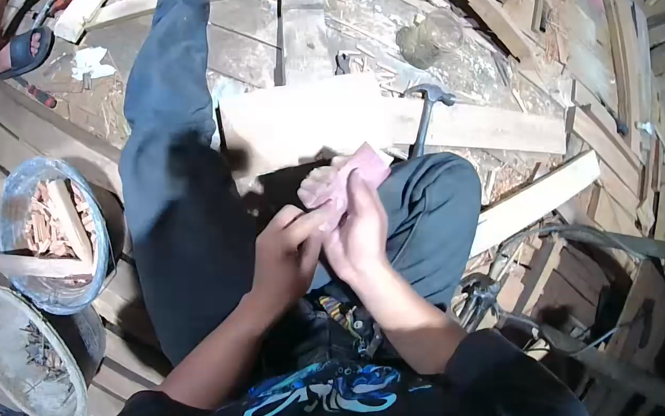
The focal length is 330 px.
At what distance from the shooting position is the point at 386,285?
0.356 metres

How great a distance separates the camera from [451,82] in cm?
75.5

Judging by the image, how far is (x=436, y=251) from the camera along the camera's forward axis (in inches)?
18.68

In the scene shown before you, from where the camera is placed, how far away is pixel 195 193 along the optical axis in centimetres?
36.0

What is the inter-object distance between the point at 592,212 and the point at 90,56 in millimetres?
1535

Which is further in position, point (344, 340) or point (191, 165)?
point (344, 340)

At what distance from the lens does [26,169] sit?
32.2cm

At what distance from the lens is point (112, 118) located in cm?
60.6

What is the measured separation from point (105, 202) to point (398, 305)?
529 mm

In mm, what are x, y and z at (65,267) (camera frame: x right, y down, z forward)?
(-411, 104, 373)

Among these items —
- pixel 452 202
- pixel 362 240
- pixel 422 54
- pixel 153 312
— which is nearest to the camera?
pixel 362 240

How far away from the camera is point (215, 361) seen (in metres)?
0.331

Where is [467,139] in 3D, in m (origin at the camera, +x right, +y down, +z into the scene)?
(0.342, -0.165, 0.756)

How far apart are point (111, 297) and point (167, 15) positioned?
1.860 ft

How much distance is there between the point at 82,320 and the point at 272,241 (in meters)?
0.455

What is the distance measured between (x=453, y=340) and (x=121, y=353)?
2.113ft

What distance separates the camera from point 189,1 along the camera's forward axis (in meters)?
0.487

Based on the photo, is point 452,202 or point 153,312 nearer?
point 153,312

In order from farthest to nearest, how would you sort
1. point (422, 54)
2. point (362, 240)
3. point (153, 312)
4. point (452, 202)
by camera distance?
point (422, 54) > point (452, 202) > point (153, 312) > point (362, 240)

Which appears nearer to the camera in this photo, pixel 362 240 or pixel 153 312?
pixel 362 240

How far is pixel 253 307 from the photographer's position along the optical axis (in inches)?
13.67

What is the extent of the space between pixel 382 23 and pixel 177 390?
857 mm

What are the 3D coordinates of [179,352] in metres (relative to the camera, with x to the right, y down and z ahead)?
(-0.222, 0.222, 0.413)
